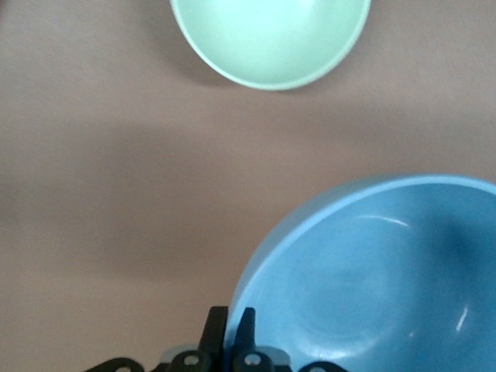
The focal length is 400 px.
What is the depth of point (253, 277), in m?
0.133
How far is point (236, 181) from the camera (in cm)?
35.2
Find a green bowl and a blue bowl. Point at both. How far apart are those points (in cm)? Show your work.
Green bowl: at (271, 15), depth ≈ 30.4 cm
Blue bowl: at (423, 283), depth ≈ 19.1 cm
Offset in the image plane ≈ 19.5 cm
Depth offset = 30.4 − 19.1 = 11.3 cm
Total distance = √(offset in the image plane² + depth offset²) = √(19.5² + 11.3²) = 22.5 cm
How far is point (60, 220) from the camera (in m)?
0.345
